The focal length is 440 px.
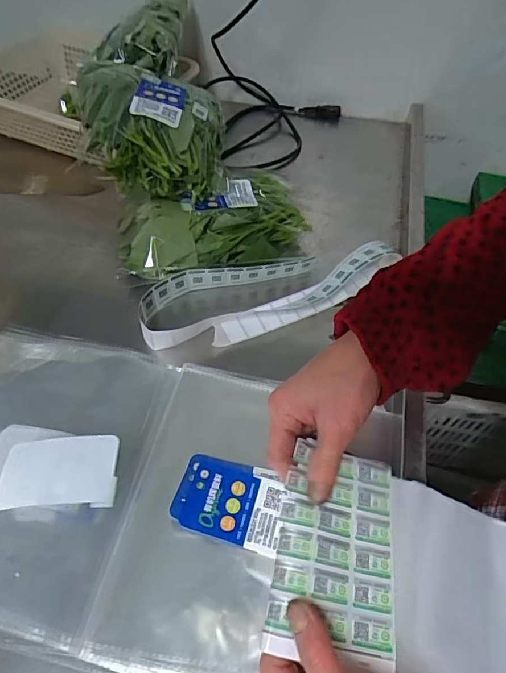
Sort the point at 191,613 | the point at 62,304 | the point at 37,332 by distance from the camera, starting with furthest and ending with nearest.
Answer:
the point at 62,304 → the point at 37,332 → the point at 191,613

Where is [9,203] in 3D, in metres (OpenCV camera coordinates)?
(-0.354, -0.194, 0.641)

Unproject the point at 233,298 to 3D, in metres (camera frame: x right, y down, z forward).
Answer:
(-0.026, -0.049, 0.569)

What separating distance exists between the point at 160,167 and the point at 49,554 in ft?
1.337

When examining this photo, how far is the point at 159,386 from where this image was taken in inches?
18.08

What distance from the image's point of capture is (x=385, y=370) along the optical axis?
1.012 ft

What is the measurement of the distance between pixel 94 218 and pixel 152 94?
7.53 inches

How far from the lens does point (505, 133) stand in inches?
30.95

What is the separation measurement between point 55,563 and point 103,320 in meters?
0.341

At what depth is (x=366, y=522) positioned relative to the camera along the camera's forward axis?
316mm

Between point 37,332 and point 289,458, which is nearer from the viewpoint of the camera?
point 289,458

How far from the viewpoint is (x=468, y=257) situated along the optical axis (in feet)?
1.032

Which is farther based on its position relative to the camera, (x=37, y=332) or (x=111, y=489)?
(x=37, y=332)

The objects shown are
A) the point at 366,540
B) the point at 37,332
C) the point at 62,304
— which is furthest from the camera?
the point at 62,304

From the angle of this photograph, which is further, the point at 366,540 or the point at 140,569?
the point at 140,569

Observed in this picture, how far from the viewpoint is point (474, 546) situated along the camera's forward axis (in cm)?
33.1

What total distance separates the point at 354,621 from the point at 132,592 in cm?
17.8

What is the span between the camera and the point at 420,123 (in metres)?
0.785

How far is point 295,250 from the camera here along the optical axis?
601 mm

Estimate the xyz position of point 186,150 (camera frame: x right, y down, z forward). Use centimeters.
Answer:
(-8.0, -22.3, 52.9)

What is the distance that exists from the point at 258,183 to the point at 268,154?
0.159 metres

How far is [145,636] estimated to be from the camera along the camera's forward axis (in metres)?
0.335

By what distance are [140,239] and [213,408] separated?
0.723ft
